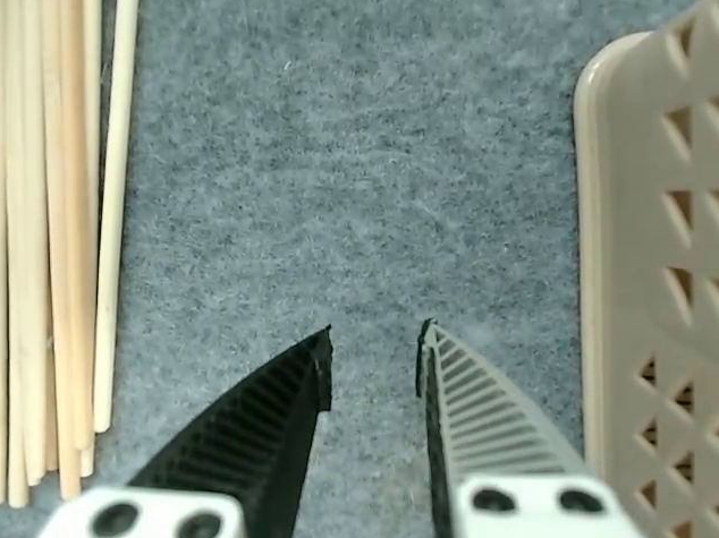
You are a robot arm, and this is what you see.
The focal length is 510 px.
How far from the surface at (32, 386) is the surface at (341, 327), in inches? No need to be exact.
about 4 in
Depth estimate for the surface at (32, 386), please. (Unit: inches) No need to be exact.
about 6 in
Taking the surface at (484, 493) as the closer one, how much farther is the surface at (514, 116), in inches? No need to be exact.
about 3 in
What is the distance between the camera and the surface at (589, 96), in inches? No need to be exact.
about 6 in
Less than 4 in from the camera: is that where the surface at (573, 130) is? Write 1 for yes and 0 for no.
0
